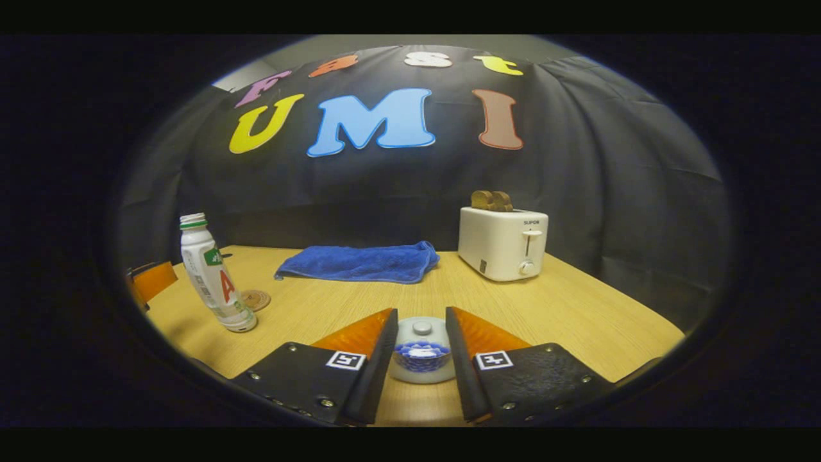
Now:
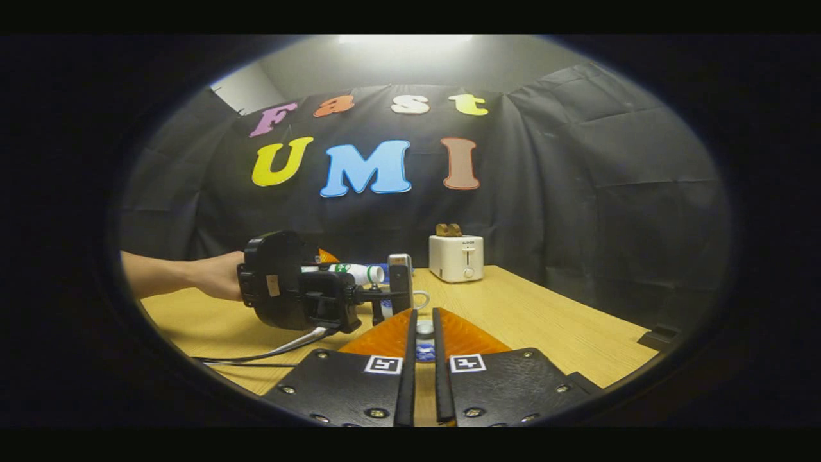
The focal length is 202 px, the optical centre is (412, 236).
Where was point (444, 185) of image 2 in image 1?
[480, 141]
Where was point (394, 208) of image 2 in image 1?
[409, 169]
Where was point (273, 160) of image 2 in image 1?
[254, 124]
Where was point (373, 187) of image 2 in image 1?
[380, 141]
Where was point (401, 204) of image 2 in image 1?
[419, 163]
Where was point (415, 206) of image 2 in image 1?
[440, 168]
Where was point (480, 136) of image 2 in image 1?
[518, 94]
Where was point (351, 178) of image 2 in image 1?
[350, 131]
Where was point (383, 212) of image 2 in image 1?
[394, 174]
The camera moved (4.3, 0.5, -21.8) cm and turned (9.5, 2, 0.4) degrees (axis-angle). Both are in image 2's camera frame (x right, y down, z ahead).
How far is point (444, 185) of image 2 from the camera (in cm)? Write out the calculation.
Same point in image 1: (480, 141)
Lens distortion: too large to triangulate
Depth by eye ≈ 76.0 cm
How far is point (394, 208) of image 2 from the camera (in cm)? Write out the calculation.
Same point in image 1: (409, 169)
Lens distortion: too large to triangulate
Depth by eye ≈ 75.2 cm
